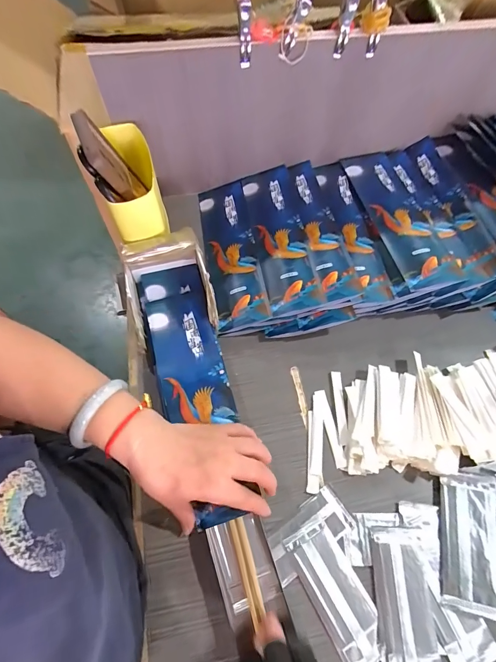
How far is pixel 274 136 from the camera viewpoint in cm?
58.2

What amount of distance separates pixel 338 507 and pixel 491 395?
21.5cm

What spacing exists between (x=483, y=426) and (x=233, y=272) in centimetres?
35.5

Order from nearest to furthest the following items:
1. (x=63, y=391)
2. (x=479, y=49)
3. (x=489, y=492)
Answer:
(x=63, y=391) → (x=489, y=492) → (x=479, y=49)

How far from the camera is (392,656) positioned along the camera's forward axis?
0.292m

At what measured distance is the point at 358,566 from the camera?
32.7 centimetres

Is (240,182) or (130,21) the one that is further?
(130,21)

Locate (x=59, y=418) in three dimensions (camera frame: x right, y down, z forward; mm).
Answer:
(-162, 76, 287)

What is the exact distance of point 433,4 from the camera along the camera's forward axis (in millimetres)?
664

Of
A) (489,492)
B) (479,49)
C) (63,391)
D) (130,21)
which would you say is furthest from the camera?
(130,21)

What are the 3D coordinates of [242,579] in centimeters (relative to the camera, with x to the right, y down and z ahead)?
(-0.5, 23.7, 30.9)

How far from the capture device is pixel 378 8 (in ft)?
1.320

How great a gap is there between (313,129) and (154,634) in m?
0.681

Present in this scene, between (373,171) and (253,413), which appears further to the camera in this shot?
(373,171)

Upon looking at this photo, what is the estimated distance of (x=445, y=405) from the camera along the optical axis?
376mm

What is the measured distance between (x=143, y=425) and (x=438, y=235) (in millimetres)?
447

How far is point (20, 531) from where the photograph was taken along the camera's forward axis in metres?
0.170

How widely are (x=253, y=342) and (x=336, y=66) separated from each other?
14.67 inches

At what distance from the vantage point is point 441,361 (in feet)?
1.442

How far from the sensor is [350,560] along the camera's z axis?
33.0cm

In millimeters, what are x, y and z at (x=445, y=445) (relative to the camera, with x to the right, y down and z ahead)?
(215, 126, 358)

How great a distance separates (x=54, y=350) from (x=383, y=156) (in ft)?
1.854
